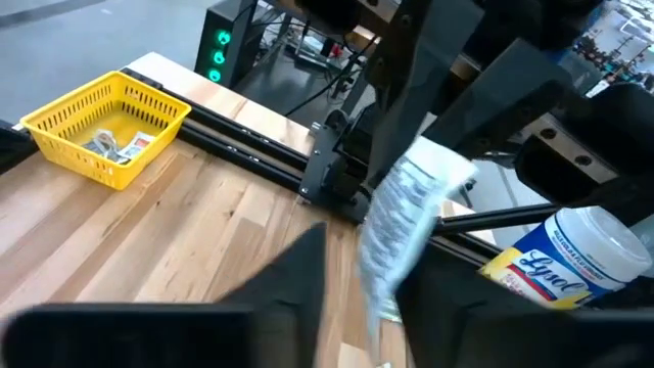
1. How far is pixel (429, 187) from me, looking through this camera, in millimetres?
84 mm
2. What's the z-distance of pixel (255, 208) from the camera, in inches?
18.4 in
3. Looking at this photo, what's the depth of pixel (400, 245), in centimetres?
8.5 cm
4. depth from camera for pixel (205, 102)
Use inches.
22.6 in
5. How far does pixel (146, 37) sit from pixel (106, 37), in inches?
9.8 in
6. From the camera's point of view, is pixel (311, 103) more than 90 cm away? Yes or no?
Yes
